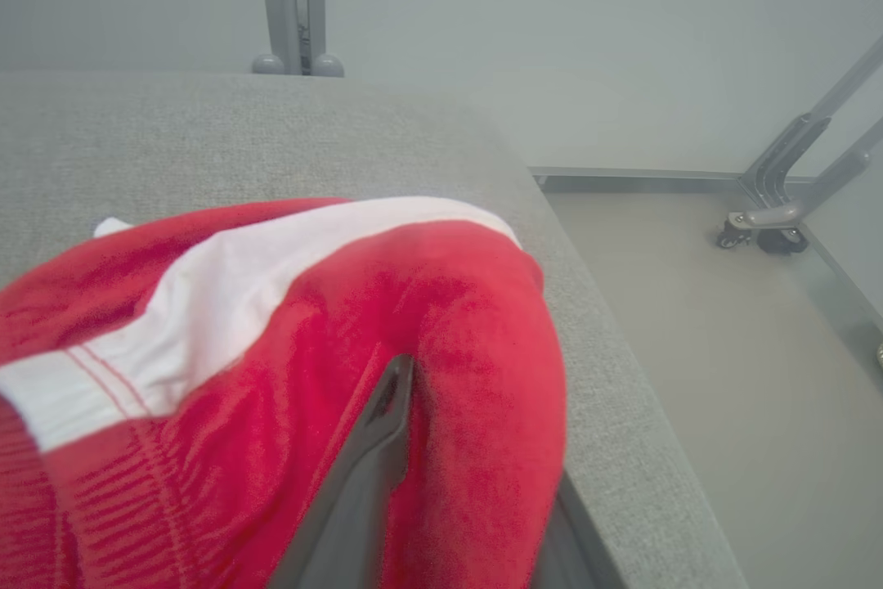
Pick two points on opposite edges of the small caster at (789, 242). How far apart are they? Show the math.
True span ≈ 8.6 cm
Edge pixels: (757, 242), (808, 242)
Span in pixels = 808 − 757 = 51 px
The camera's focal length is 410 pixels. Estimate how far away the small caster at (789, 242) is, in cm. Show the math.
Distance = focal length × true span / span in pixels = 410 × 8.6 / 51 = 69.1 cm
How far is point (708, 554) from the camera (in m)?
0.156
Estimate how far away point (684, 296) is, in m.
0.610
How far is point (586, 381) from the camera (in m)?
0.187
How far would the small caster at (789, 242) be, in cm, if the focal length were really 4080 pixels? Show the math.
Distance = focal length × true span / span in pixels = 4080 × 8.6 / 51 = 688.0 cm
